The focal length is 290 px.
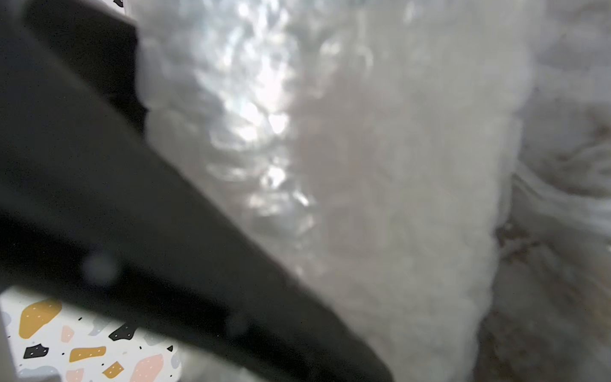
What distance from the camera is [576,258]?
0.064m

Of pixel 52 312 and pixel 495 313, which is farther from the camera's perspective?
pixel 52 312

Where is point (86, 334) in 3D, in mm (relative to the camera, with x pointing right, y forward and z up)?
(-370, 511, -227)

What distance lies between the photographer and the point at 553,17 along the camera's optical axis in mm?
60

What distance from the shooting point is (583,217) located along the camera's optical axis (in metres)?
0.062

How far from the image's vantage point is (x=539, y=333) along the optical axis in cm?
7.3

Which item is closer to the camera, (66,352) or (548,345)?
(548,345)

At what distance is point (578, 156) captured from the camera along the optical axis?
6.1 centimetres

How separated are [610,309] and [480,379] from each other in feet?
0.139

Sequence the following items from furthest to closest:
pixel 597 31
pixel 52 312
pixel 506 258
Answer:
pixel 52 312 → pixel 506 258 → pixel 597 31

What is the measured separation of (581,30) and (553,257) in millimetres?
48

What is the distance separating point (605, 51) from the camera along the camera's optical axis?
54 millimetres

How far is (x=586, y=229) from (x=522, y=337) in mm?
32

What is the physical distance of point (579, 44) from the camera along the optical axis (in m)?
0.057

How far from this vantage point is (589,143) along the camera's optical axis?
5.9 centimetres

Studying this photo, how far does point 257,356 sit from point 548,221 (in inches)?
2.81

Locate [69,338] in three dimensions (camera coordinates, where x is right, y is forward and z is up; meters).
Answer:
(-0.389, 0.498, -0.227)
